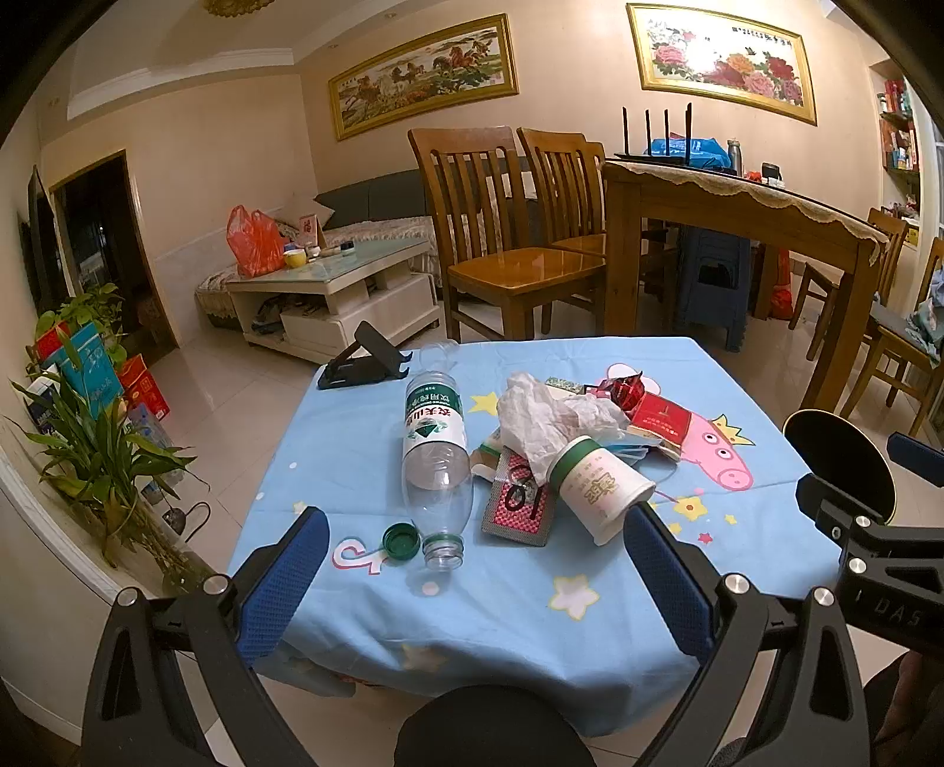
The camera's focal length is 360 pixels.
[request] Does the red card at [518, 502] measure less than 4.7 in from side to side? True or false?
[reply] True
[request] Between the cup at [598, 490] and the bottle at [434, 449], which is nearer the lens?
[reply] The cup
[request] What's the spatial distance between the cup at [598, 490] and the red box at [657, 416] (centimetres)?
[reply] 16.1 cm
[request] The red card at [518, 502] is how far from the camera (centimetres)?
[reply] 29.7 cm
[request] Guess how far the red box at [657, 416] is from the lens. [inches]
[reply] 13.8 in
